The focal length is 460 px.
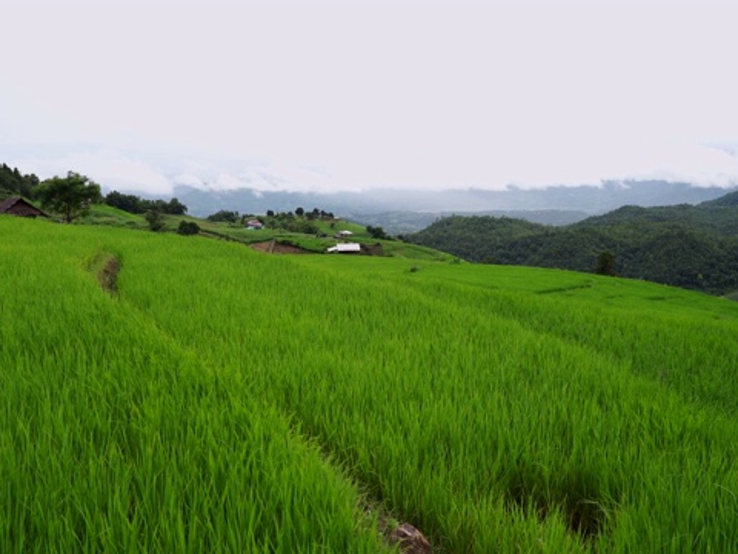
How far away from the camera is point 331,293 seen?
810 cm

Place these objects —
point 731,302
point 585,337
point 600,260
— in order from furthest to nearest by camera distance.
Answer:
point 600,260 > point 731,302 > point 585,337

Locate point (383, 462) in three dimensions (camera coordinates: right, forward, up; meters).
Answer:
(0.08, 2.33, -0.94)

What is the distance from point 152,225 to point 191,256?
214 feet

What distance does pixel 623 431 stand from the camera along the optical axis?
2.68 m

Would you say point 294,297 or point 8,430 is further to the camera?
point 294,297

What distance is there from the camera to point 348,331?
16.8 ft

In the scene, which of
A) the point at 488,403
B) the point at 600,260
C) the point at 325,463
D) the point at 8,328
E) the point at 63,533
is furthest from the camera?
the point at 600,260

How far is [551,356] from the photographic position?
4494mm

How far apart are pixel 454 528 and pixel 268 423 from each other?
41.3 inches

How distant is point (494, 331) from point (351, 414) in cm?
329

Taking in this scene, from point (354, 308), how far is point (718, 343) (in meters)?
5.03

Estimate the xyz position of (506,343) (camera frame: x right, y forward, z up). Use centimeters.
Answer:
(151, 493, -73)

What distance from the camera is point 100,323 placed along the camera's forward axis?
14.9 ft

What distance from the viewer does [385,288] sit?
31.7 feet

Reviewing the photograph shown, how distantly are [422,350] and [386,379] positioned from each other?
1082mm

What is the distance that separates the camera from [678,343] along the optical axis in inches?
235

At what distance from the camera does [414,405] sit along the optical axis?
2.87 meters

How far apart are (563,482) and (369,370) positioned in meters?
1.63

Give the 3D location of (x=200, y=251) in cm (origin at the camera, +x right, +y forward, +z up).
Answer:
(-498, 1395, 75)

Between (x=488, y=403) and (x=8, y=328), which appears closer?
(x=488, y=403)

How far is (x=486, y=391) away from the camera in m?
3.30

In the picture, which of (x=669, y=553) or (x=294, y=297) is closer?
(x=669, y=553)
